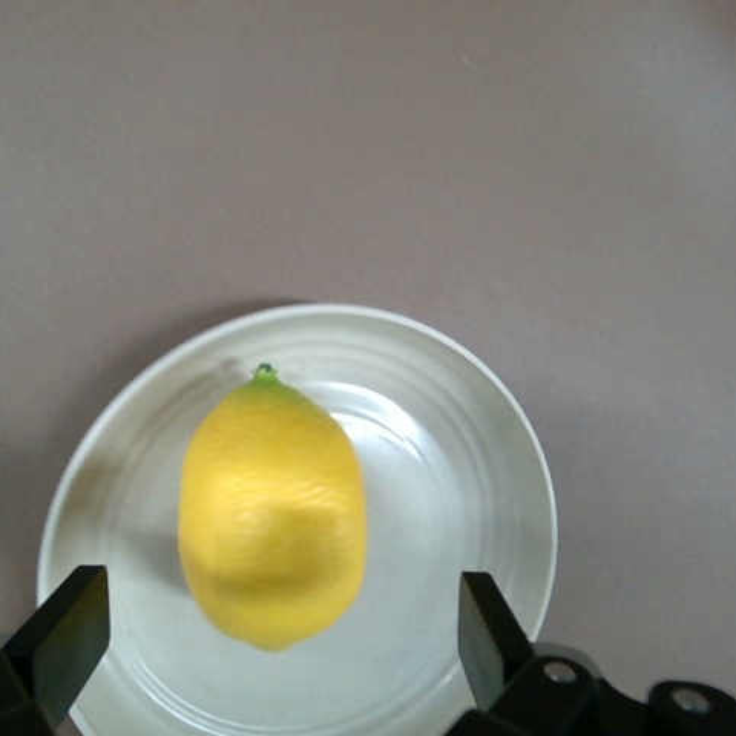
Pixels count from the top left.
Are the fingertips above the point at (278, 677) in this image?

yes

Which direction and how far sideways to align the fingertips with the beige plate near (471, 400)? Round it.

7 centimeters right

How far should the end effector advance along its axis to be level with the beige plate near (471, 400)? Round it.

7 centimeters

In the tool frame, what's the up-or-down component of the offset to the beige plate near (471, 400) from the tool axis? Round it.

5 centimeters up

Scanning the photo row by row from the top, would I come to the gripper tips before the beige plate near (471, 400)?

no

